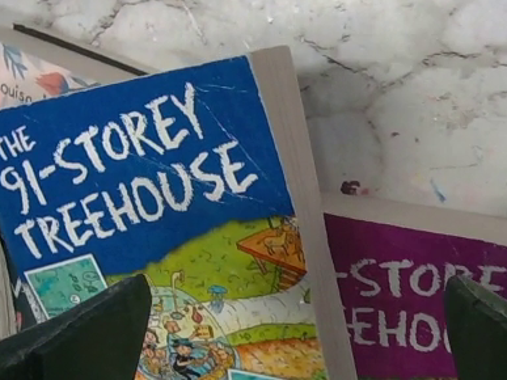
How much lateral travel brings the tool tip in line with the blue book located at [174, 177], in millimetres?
41 to the left

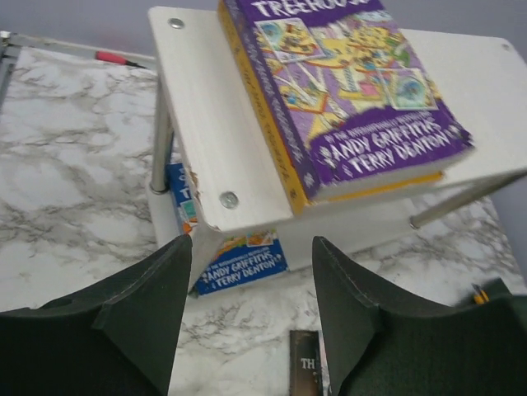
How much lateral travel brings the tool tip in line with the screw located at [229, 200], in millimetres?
17 to the left

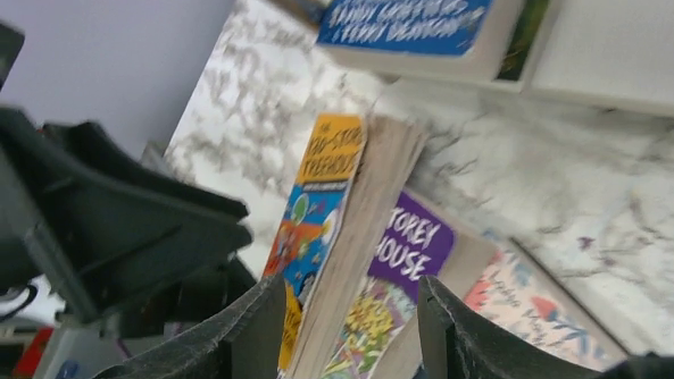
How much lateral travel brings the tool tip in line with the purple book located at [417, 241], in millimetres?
39 to the right

